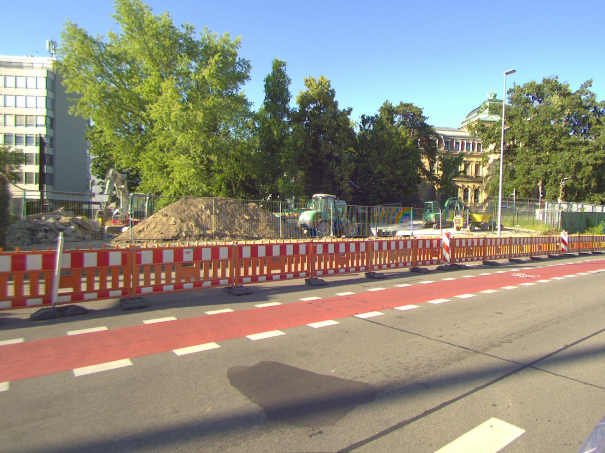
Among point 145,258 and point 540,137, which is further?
point 540,137

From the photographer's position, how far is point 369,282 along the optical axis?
31.5ft

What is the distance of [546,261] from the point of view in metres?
15.4

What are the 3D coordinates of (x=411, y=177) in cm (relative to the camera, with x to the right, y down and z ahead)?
(1327, -571, 4479)

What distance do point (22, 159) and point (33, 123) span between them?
380 inches

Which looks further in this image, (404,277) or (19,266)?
(404,277)

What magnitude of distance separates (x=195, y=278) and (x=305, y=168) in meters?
38.8

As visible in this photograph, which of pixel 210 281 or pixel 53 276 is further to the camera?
pixel 53 276

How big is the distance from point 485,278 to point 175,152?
30.4 metres

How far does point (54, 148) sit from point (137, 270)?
237 feet

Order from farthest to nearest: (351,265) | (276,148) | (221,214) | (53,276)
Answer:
(276,148) > (221,214) > (351,265) > (53,276)

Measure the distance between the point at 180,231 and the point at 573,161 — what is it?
52.3 metres

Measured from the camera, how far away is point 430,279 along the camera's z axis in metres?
10.1

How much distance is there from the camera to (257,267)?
1169 cm

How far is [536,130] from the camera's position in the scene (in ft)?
181

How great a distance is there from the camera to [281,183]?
39.7m

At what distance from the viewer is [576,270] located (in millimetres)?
12255

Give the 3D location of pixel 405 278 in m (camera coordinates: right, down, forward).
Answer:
(2.86, 1.39, 10.29)

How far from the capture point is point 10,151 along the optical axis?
59398 mm

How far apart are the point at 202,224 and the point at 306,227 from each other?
300 inches

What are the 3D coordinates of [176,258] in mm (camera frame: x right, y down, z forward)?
(-2571, 620, 7845)

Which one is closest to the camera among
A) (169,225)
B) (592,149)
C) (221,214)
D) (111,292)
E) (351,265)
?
(111,292)

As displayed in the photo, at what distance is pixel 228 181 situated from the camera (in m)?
59.8
